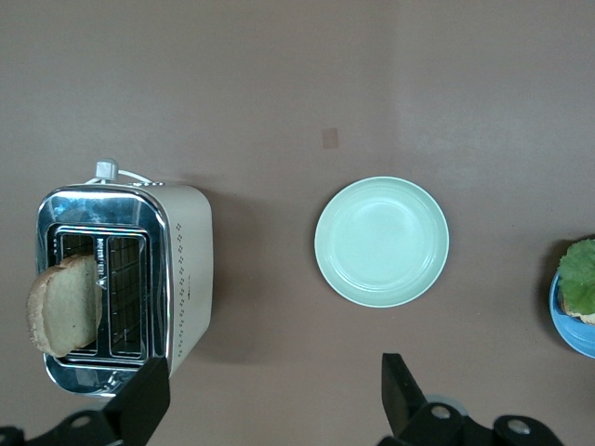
Q: How far does the camera sit from the point at <479, 167>? A rough figure will do.
A: 21 in
Q: Figure out whether the point at <268, 40> or the toaster located at <180, 268> is nearer the camera.
A: the toaster located at <180, 268>
Q: dist the toaster located at <180, 268> to the point at <257, 171>? A rough figure will do.
A: 8 in
